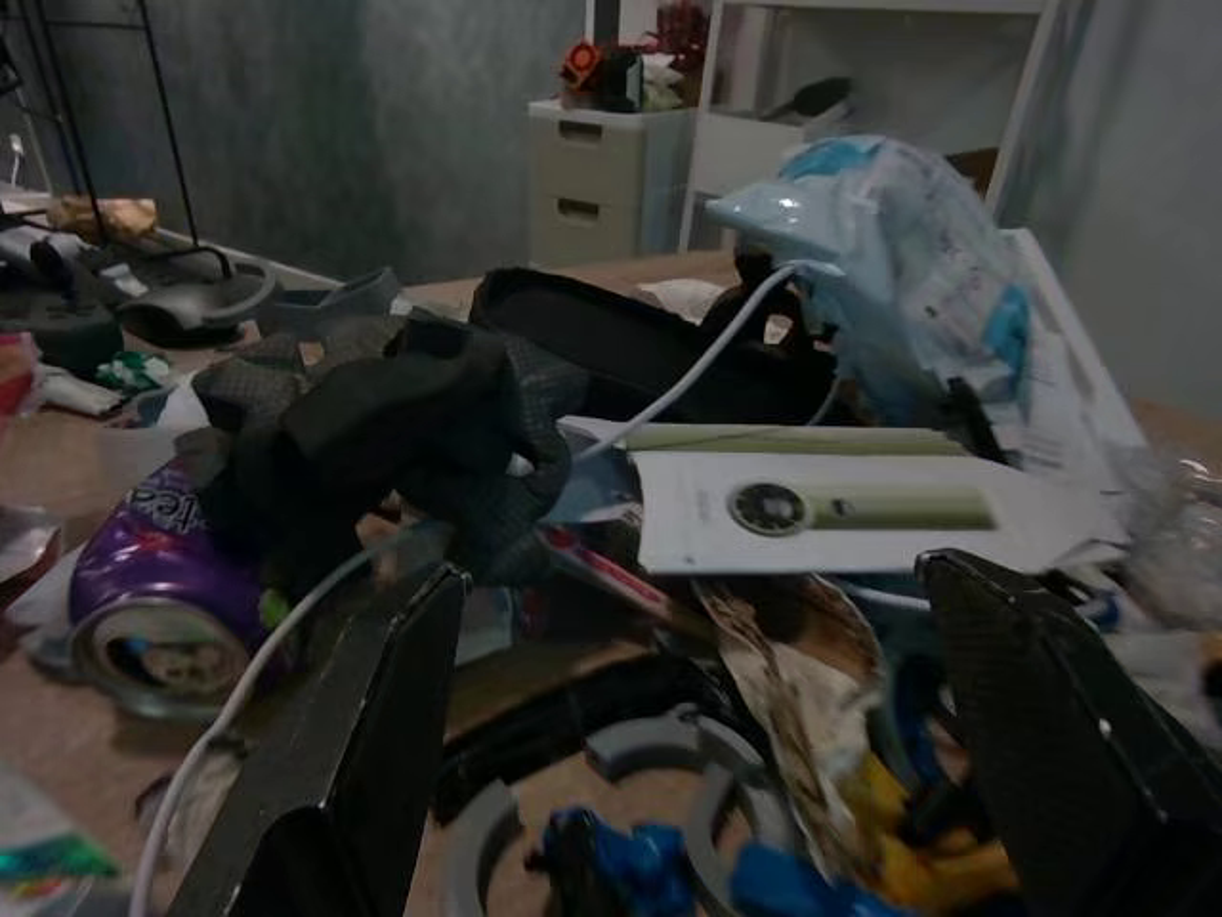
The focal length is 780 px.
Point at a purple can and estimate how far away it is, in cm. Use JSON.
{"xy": [163, 602], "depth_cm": 21.9}
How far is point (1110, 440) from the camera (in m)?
0.329
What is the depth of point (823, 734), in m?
0.204
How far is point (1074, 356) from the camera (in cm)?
37.6
